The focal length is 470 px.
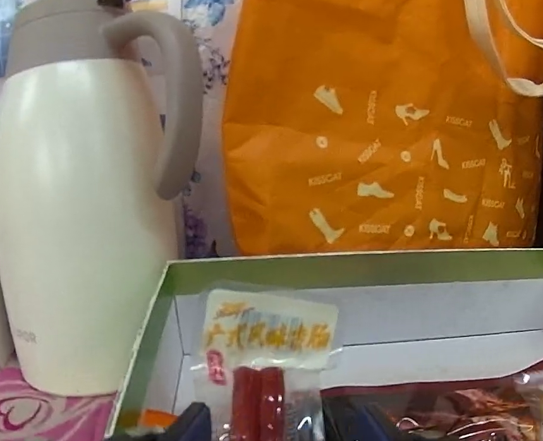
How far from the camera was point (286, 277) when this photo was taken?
0.28 metres

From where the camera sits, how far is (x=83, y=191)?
25.4cm

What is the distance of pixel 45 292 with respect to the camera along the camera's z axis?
0.26m

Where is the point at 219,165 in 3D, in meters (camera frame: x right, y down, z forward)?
(-0.039, -0.042, 0.355)

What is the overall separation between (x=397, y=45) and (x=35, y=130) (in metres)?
0.23

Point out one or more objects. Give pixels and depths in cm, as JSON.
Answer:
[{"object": "green-rimmed open box", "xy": [341, 265], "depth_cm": 28.2}, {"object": "cream thermos jug", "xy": [81, 208], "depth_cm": 25.4}, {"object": "orange tote bag", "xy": [378, 107], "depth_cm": 30.6}]

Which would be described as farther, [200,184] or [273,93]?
[200,184]

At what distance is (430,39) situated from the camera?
30.0cm

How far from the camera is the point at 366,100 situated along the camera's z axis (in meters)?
0.30

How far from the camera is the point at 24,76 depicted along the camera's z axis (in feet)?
0.82

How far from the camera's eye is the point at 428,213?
0.32 metres

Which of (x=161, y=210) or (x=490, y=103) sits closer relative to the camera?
(x=161, y=210)

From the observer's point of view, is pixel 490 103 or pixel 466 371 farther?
pixel 490 103

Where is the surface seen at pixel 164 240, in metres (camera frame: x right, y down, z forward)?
(-0.066, 0.011, 0.287)

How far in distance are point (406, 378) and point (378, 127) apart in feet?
0.54

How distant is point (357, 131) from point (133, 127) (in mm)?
142

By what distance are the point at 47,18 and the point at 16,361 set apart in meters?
0.24

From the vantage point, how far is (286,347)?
0.554ft
